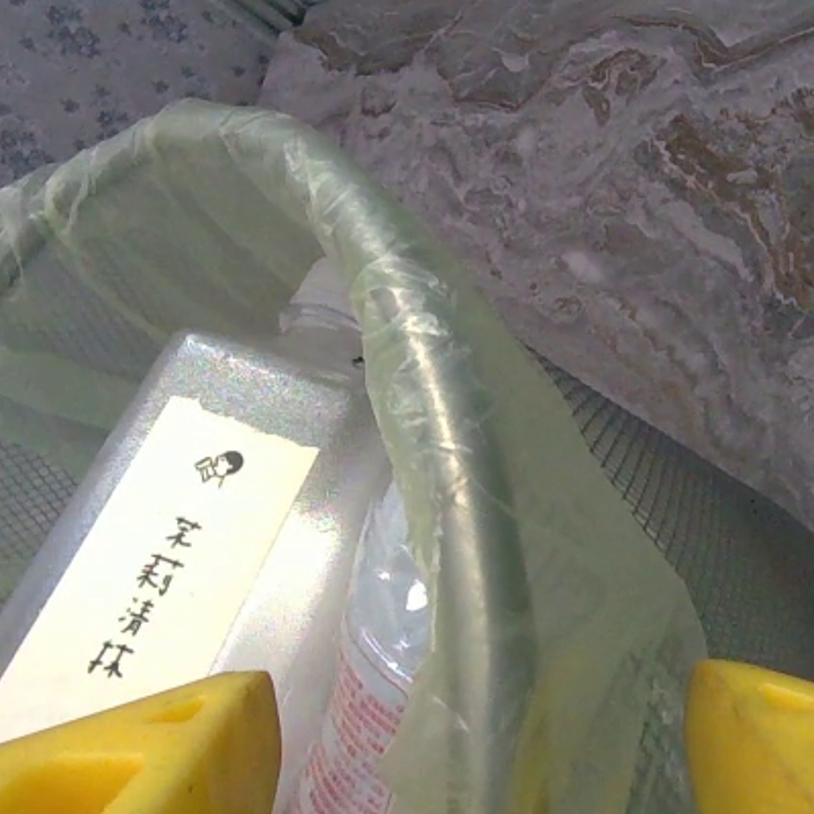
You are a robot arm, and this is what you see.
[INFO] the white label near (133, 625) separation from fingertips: 7.3 cm.
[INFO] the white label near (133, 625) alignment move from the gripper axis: 5.9 cm left, then 2.1 cm down.
